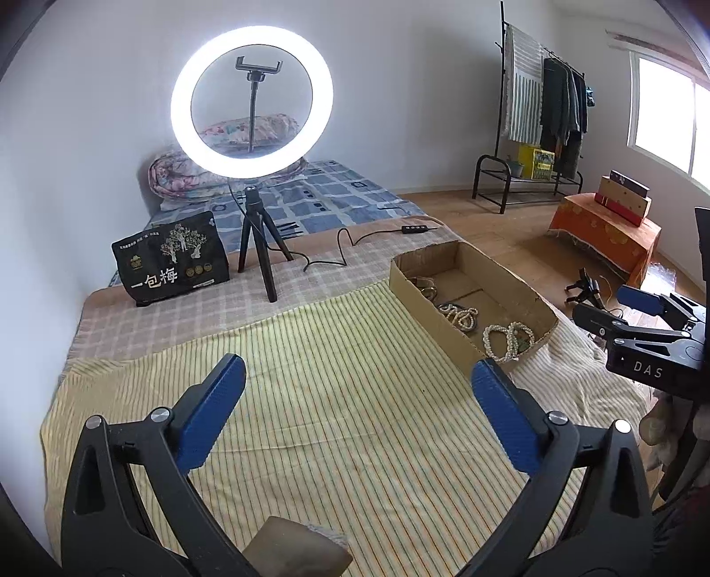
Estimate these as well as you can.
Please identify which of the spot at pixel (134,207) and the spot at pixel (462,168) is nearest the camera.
The spot at pixel (134,207).
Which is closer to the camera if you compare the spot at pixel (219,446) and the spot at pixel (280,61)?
The spot at pixel (219,446) sits closer.
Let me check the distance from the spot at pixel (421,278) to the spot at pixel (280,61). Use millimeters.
I'd say 424 millimeters.
